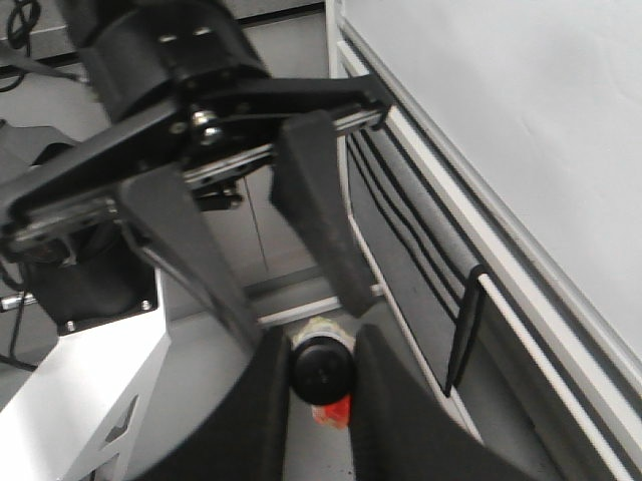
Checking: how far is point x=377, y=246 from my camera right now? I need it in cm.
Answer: 85.2 centimetres
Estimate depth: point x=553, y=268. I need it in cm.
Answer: 37.6 centimetres
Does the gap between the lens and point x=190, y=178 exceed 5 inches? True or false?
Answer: true
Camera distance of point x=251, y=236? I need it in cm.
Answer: 119.3 centimetres
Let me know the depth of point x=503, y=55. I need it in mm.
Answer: 366 millimetres
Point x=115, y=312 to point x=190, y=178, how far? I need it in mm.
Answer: 322 millimetres
